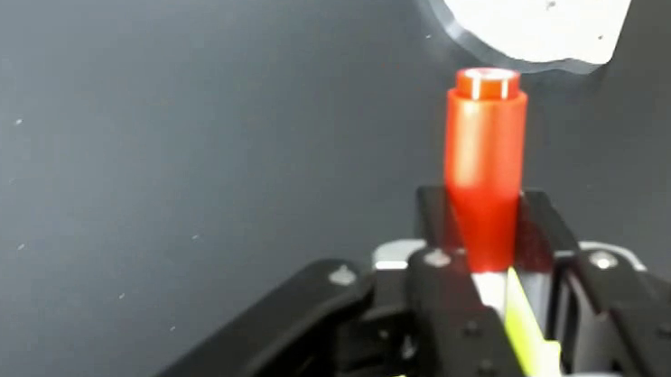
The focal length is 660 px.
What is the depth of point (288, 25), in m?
0.440
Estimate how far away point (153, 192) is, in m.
0.374
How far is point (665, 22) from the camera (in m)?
0.560
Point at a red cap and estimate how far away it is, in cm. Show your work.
Location: (481, 82)
Edges: (456, 84), (518, 84)
Size in pixels = 518 - 456 = 62 px
Actual size ≈ 1.5 cm
Distance from the camera = focal length * actual size / size in pixels = 660 * 1.5 / 62 = 16.0 cm
